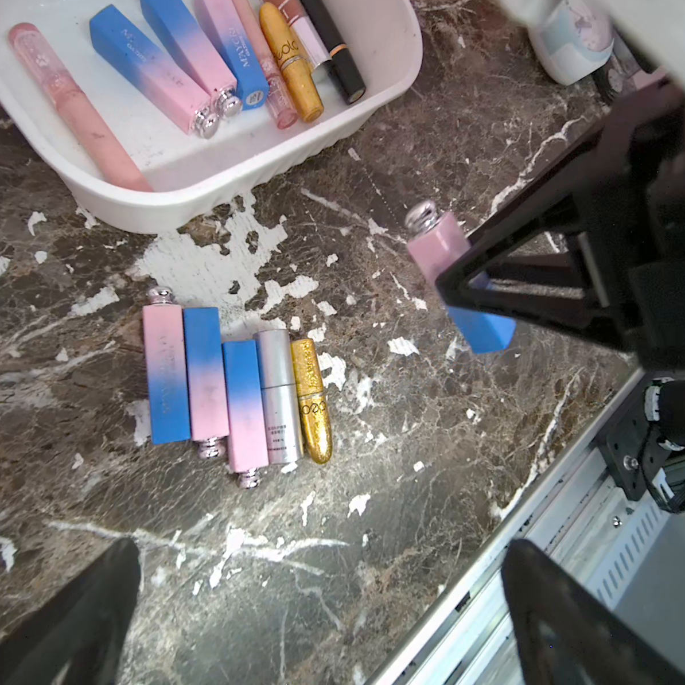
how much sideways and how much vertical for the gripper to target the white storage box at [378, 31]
0.041 m right; 0.148 m up
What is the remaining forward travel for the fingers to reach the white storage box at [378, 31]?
0.275 m
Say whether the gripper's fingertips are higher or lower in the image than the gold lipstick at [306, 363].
lower
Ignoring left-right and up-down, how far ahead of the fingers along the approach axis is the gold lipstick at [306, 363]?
0.148 m
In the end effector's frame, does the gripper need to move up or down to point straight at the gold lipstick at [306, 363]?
down
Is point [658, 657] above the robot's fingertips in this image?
no
